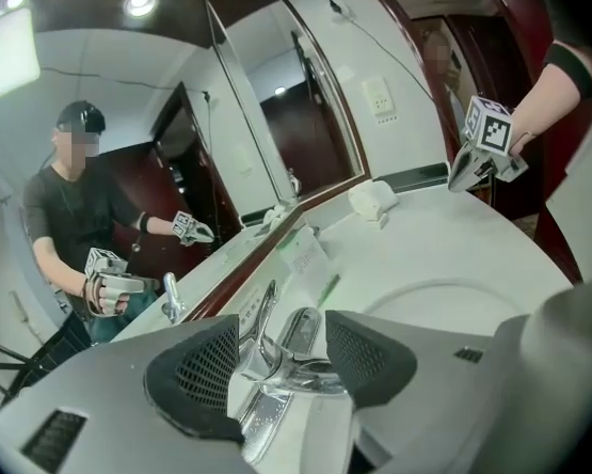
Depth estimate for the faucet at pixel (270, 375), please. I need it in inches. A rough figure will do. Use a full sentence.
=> Seen from the camera, the faucet at pixel (270, 375) lies at a depth of 6 inches.
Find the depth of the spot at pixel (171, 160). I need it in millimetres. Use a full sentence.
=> The spot at pixel (171, 160) lies at roughly 1117 millimetres from the camera.
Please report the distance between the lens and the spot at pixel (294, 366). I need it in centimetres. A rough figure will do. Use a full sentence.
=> From the viewpoint of this photo, the spot at pixel (294, 366) is 15 centimetres away.
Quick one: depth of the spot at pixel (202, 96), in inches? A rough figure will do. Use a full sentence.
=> In this image, the depth of the spot at pixel (202, 96) is roughly 28 inches.
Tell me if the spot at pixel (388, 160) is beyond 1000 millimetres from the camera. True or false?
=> False
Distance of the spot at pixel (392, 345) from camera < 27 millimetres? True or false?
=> False
